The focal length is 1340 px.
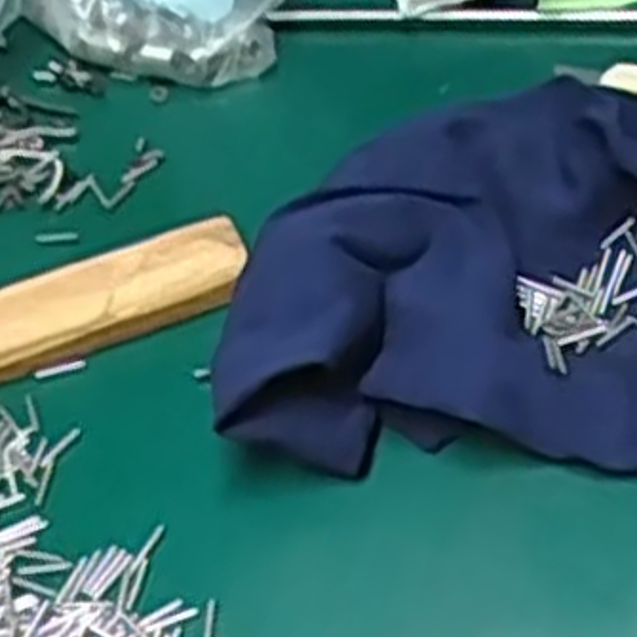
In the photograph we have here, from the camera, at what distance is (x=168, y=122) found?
1.936 feet

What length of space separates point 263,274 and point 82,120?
180 mm

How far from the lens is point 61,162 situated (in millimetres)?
571

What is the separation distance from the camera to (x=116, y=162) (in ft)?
1.853

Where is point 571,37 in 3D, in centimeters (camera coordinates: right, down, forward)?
(11.1, -12.4, 58.0)

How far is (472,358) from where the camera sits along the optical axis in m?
0.417

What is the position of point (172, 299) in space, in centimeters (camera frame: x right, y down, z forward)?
(-5.2, -0.7, 48.8)

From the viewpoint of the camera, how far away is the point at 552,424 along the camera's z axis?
412 mm

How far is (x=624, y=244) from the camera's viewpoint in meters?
0.461

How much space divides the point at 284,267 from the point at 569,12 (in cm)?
22.0

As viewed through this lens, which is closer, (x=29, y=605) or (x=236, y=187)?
(x=29, y=605)

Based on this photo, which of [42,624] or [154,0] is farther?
[154,0]

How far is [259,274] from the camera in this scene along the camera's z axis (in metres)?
0.446

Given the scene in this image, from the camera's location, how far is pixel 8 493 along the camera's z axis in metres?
0.450

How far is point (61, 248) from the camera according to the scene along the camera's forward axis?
53.8 cm

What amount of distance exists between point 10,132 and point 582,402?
0.293 m

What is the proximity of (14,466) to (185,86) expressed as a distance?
20.8cm

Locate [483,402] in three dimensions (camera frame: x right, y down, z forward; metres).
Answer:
(0.051, 0.026, 0.411)

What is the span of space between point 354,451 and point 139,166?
0.628 ft

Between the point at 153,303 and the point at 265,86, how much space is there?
146 mm
